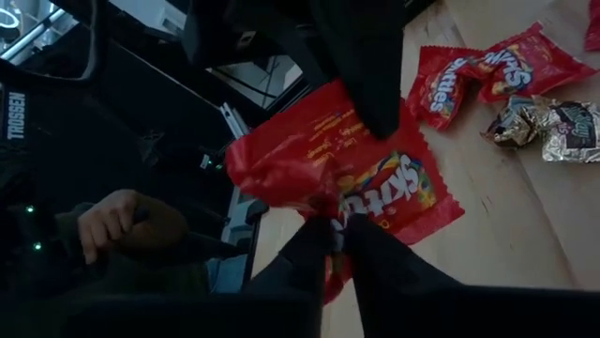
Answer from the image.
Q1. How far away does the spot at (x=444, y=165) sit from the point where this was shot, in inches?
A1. 10.1 inches

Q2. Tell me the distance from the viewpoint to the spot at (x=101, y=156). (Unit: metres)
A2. 1.758 metres

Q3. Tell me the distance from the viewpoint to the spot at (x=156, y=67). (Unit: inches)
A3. 18.8 inches

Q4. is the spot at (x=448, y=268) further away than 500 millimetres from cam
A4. no

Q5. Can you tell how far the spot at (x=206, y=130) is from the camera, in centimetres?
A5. 281.1 centimetres

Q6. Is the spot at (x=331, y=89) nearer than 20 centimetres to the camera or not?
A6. yes

